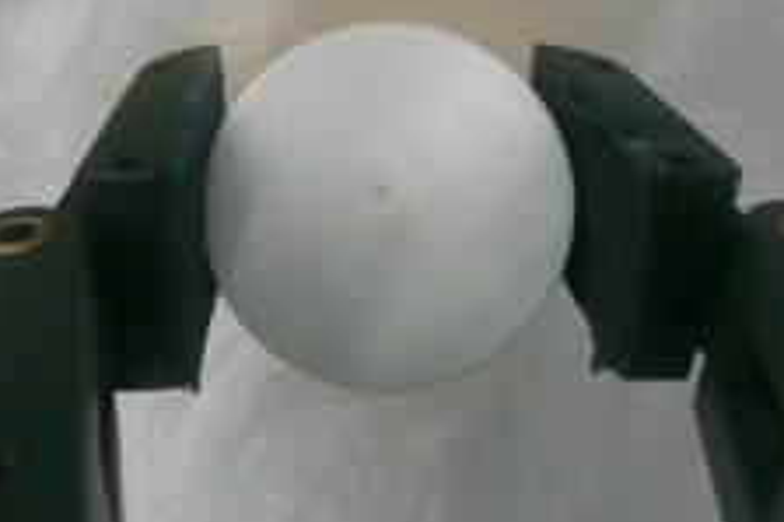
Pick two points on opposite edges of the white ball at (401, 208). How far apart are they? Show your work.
Physical span: about 4.5 cm
Endpoints: (208, 208), (572, 208)
Span in the image = 572 - 208 = 364 px
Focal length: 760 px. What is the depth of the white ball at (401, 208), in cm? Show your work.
Depth = focal length * physical span / span in the image = 760 * 4.5 / 364 = 9.4 cm
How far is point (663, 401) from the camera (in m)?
0.147
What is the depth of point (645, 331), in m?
0.084
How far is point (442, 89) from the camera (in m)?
0.097
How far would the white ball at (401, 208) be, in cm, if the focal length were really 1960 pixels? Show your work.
Depth = focal length * physical span / span in the image = 1960 * 4.5 / 364 = 24.2 cm
